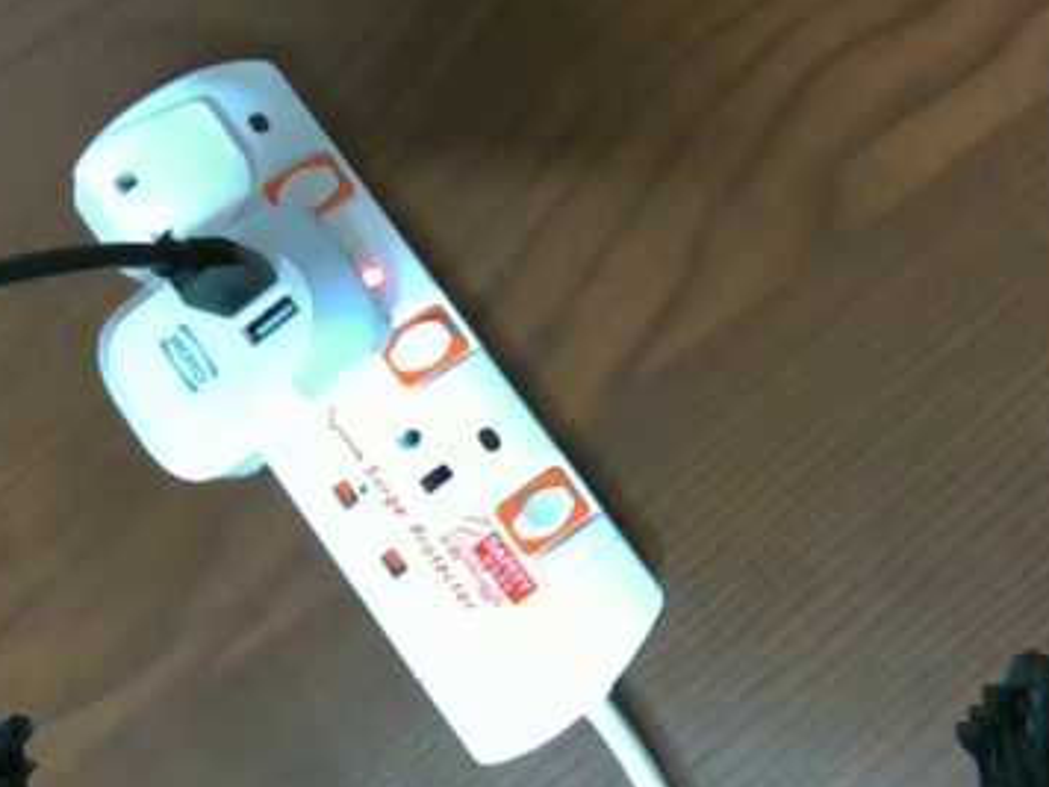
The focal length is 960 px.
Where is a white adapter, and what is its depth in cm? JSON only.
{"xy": [299, 361], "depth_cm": 22.8}
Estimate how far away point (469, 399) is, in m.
0.257
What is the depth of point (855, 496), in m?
0.266
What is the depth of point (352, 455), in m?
0.257
